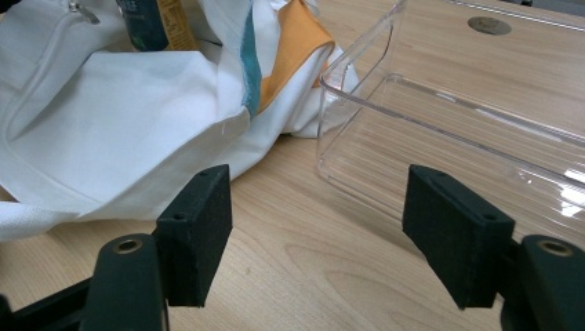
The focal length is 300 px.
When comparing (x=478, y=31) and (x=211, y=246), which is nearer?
(x=211, y=246)

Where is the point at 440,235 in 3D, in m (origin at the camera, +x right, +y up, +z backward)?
(0.041, -0.019, -0.082)

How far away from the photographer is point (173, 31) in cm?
26.0

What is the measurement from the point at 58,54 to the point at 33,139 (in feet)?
0.235

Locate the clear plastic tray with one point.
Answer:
(483, 130)

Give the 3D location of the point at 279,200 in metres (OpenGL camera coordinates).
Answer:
(-0.009, -0.024, -0.206)

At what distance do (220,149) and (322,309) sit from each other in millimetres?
109

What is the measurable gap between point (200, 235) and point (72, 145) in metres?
0.219

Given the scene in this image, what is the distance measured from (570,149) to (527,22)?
230 mm

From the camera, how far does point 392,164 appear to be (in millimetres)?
225

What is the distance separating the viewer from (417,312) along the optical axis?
0.158 metres

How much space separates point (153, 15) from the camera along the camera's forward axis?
0.243m

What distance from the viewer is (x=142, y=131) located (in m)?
0.225

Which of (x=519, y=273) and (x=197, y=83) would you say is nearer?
(x=519, y=273)

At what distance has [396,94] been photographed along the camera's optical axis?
28.1cm

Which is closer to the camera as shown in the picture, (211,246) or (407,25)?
(211,246)

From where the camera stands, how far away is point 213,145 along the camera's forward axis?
0.180 metres

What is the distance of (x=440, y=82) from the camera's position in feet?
0.959
